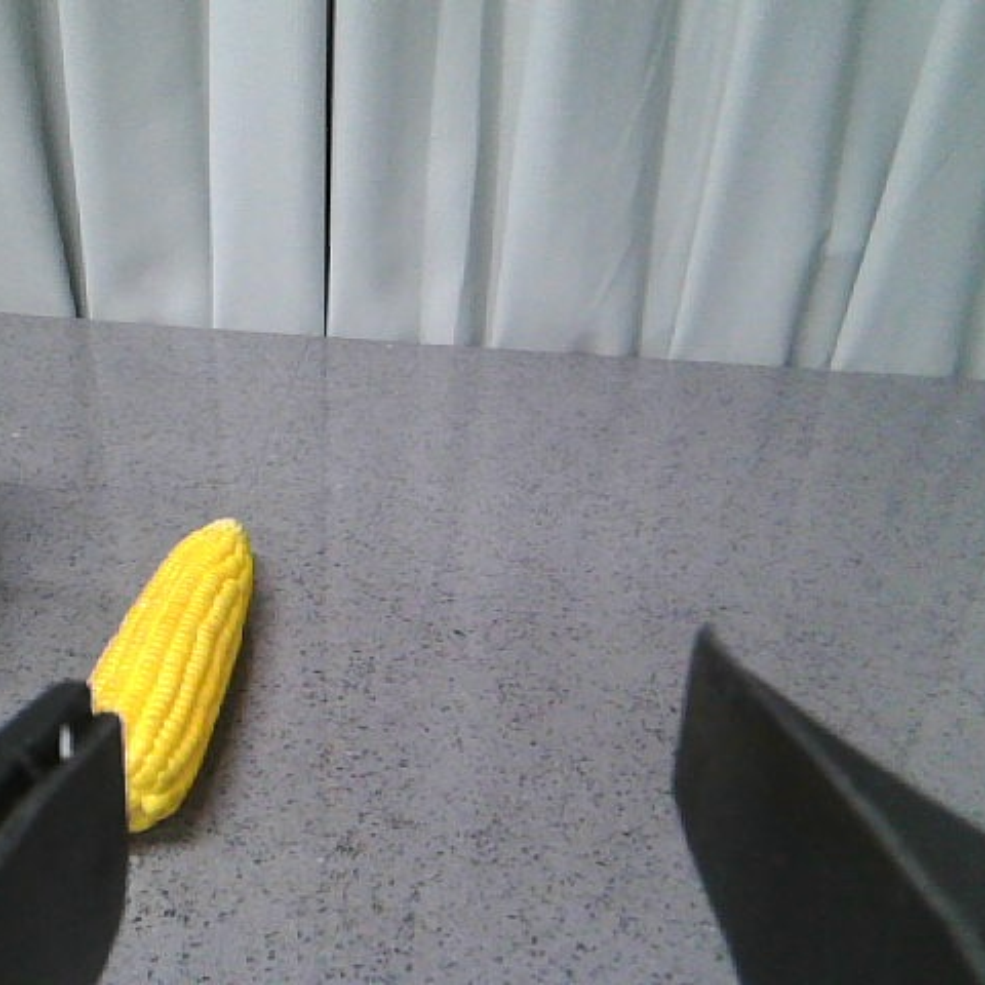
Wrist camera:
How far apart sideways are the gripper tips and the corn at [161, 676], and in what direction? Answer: Maybe 8.4 cm left.
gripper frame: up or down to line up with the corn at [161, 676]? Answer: The gripper should go down.
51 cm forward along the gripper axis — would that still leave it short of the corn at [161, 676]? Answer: no
